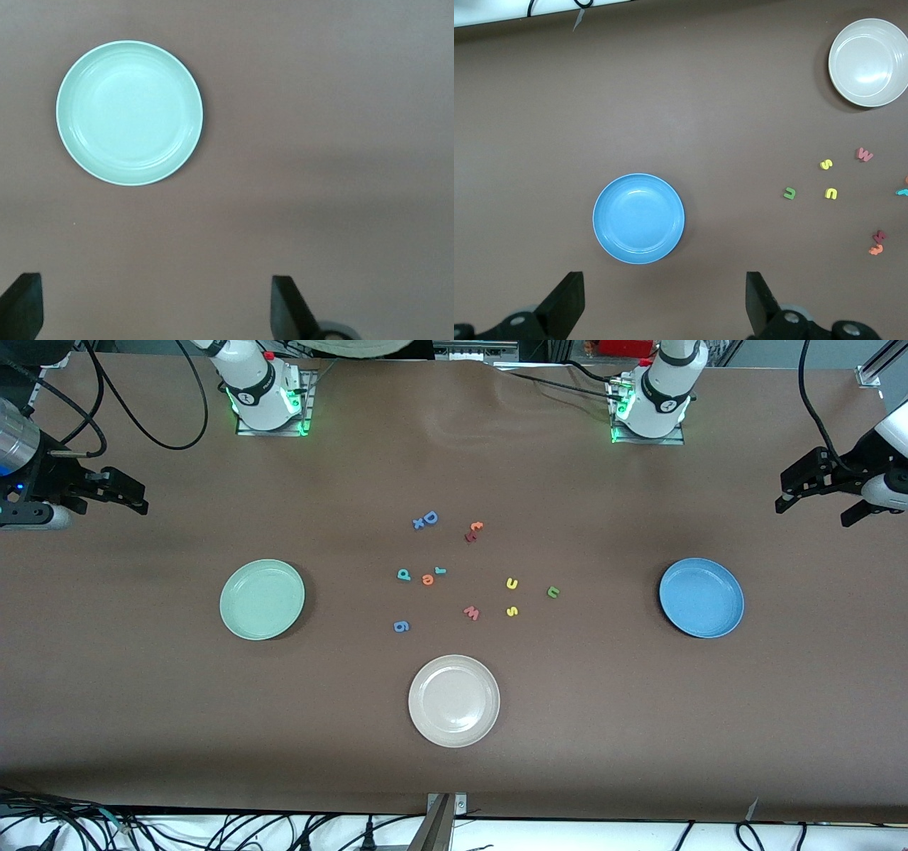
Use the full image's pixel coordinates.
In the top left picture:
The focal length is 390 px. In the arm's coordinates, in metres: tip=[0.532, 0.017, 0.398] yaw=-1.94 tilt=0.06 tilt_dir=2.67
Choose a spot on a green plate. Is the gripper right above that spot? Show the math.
Green plate: pixel (131, 111)
Where the gripper would land: (177, 136)
Gap right in the picture ≈ -0.064 m
Gap up in the picture ≈ 0.036 m
Picture right, in the arm's axes = (cos(yaw), sin(yaw)) = (cos(-1.94), sin(-1.94)) = (-0.361, -0.933)
Picture up, in the arm's axes = (-sin(yaw), cos(yaw)) = (0.933, -0.361)
Move = gap right × picture right + gap up × picture up = -0.064 × (-0.361, -0.933) + 0.036 × (0.933, -0.361) = (0.057, 0.047) m
Goal = tip + move = (0.532, 0.017) + (0.057, 0.047) = (0.589, 0.064) m
Length of the move = √(0.057² + 0.047²) = 0.074 m
Lined up (within 0.02 m)? 0.074 ≥ 0.02, so no
